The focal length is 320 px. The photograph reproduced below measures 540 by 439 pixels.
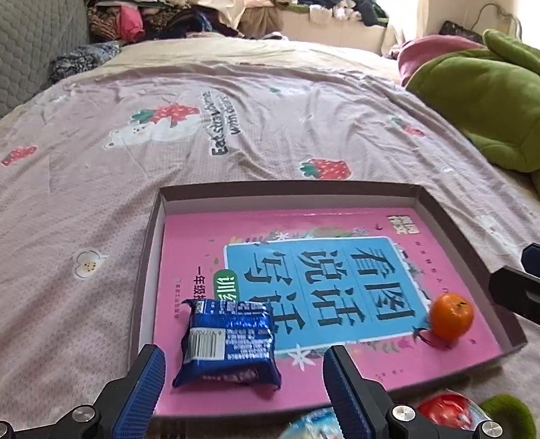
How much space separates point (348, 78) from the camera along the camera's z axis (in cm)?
78.7

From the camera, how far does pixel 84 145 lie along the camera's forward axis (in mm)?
420

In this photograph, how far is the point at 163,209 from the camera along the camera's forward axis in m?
0.306

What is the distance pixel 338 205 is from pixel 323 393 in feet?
0.689

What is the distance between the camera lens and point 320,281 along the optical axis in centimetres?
25.9

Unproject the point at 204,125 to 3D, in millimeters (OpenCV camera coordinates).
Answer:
(-100, -150, 479)

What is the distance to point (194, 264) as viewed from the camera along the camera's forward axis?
0.266m

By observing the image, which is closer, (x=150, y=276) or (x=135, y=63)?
(x=150, y=276)

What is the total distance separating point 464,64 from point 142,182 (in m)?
0.759

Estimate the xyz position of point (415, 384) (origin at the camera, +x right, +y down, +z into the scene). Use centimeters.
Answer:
(9.1, 9.6, 16.0)

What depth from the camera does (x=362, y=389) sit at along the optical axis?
0.081m

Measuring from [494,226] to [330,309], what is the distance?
0.987 ft

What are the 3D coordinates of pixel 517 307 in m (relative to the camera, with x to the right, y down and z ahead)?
(0.118, 0.035, 0.112)

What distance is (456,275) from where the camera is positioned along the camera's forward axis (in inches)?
10.94

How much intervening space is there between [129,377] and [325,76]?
2.658 ft

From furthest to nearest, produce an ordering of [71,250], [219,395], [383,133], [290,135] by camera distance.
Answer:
[383,133] > [290,135] > [71,250] > [219,395]

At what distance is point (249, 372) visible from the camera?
17.6 centimetres

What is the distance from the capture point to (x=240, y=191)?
1.063ft

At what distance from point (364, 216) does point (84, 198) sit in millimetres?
317

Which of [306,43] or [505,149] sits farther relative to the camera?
[306,43]

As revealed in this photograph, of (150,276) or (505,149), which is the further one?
(505,149)

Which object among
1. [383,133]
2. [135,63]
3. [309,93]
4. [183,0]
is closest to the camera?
[383,133]

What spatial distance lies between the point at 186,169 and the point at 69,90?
0.575m
